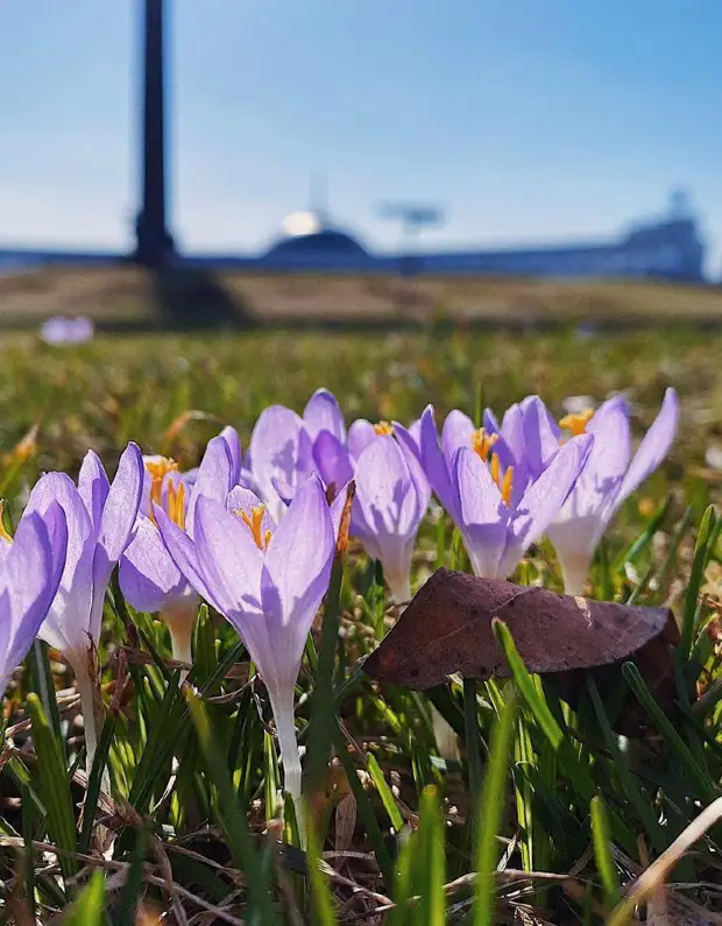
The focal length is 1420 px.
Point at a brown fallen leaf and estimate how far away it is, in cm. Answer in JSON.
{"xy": [536, 638], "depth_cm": 36.5}
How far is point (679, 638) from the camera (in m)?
0.393
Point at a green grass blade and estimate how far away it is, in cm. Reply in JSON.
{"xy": [324, 685], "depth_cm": 31.4}
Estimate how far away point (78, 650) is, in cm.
34.1
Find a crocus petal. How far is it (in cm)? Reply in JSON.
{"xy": [115, 527], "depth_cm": 33.7}
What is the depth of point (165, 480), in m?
0.383
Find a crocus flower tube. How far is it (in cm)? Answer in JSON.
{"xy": [264, 585], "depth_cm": 31.7}
